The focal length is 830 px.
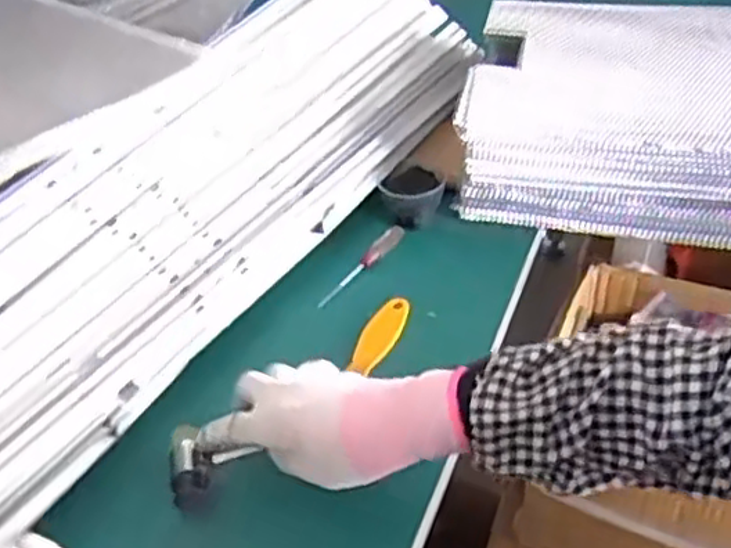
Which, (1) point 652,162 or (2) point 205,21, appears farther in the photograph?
(2) point 205,21

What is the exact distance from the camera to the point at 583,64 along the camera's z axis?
79.8 centimetres

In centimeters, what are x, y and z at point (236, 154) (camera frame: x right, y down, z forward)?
(-12.0, -11.1, 76.4)

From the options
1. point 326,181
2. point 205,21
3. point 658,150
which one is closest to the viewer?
point 658,150

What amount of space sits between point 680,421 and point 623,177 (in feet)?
1.08

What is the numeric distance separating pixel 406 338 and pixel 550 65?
0.30 metres

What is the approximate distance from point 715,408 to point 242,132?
1.666ft

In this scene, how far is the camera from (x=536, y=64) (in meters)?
0.80

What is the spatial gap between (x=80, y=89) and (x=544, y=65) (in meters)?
0.44

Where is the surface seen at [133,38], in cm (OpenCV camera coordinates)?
(-20.4, -20.8, 72.5)

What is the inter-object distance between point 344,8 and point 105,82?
0.31m

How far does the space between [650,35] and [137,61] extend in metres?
0.50

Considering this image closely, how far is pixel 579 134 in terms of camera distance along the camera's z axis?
732mm

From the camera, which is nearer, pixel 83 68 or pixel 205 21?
pixel 83 68

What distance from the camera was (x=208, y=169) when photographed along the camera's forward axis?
738mm

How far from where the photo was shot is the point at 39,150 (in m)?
0.66

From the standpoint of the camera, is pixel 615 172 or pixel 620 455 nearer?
pixel 620 455

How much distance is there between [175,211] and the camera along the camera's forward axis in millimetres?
699

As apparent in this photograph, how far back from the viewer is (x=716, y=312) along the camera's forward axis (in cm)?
89.3

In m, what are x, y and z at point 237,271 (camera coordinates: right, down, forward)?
(-0.102, -0.002, 0.658)

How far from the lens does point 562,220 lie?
779 mm

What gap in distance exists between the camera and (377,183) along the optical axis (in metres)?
0.81

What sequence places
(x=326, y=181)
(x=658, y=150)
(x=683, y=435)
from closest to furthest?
1. (x=683, y=435)
2. (x=658, y=150)
3. (x=326, y=181)
